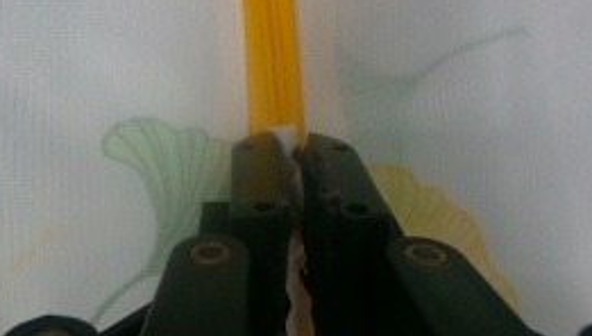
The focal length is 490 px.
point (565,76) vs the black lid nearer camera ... not in this picture
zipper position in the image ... (264,5)
